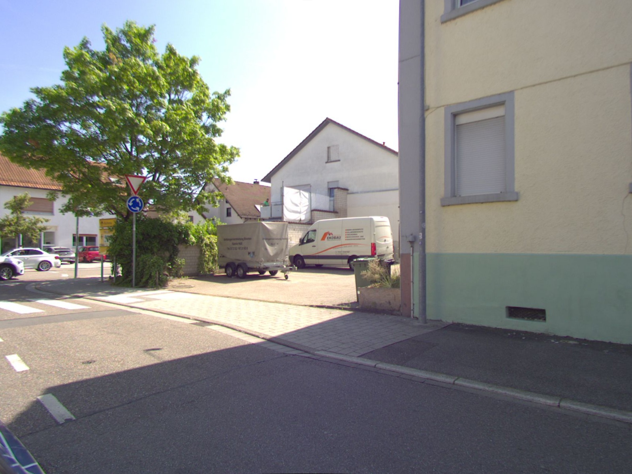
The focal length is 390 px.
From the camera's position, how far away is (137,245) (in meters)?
15.3

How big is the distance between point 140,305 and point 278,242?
23.7 ft

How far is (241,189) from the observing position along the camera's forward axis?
175ft

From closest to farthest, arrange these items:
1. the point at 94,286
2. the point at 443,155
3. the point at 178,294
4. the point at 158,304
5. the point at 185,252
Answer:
1. the point at 443,155
2. the point at 158,304
3. the point at 178,294
4. the point at 94,286
5. the point at 185,252

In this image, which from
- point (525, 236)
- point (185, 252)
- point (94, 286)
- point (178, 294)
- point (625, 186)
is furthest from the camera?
point (185, 252)

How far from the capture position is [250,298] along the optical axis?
37.4 ft

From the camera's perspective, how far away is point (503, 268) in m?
6.61

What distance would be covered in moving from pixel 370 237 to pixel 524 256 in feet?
40.3

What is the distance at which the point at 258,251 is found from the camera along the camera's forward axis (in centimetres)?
1619

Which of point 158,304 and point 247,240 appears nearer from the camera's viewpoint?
point 158,304

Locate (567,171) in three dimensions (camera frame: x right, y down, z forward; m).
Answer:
(3.85, -0.98, 6.10)

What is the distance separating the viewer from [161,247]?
53.6 ft

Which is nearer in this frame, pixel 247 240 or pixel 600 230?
pixel 600 230

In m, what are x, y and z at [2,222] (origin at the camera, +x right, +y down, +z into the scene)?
(-21.70, -0.95, 26.97)

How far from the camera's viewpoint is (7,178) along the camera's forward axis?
34.2 m

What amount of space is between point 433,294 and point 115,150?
1718 cm

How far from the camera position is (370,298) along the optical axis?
28.1ft

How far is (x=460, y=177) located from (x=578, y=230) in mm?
2092

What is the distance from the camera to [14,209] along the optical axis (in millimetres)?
27920

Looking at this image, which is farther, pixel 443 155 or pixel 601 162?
pixel 443 155

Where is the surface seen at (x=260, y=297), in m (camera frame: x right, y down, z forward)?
(-1.63, 1.72, 11.49)

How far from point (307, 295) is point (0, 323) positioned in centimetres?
723

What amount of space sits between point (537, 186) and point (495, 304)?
199 centimetres
